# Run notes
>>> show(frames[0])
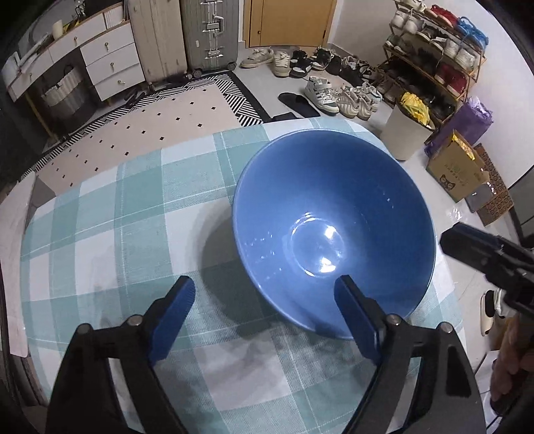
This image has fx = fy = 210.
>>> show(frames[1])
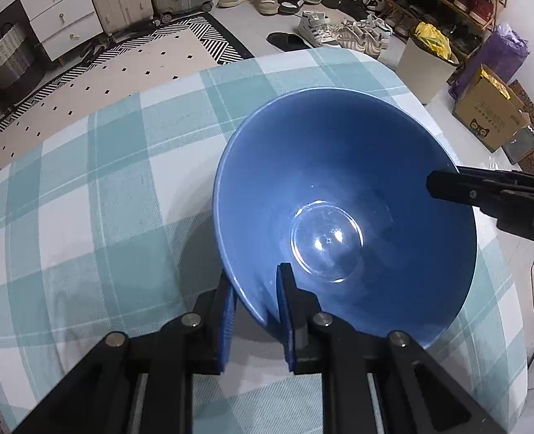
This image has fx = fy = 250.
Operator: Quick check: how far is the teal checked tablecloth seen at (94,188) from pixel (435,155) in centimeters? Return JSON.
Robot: {"result_cm": 30.4}
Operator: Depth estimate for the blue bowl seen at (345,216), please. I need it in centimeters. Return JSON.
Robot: {"result_cm": 20.1}
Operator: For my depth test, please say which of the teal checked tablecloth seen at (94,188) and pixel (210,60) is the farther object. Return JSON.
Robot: {"result": "pixel (210,60)"}
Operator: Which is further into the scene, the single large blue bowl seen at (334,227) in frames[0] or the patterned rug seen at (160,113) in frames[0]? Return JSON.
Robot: {"result": "patterned rug"}
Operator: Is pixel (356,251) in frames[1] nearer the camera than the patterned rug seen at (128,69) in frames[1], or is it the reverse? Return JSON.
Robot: {"result": "pixel (356,251) in frames[1]"}
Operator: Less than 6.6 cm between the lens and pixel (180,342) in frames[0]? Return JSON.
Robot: {"result": false}
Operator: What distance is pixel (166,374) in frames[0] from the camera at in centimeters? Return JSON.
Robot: {"result_cm": 14.7}
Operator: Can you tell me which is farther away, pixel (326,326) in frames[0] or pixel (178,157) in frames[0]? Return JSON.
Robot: {"result": "pixel (178,157) in frames[0]"}
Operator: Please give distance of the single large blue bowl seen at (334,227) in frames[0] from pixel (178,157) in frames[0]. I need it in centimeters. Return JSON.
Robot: {"result_cm": 21.4}
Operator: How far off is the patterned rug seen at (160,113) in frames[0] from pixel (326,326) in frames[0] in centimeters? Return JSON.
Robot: {"result_cm": 122.8}
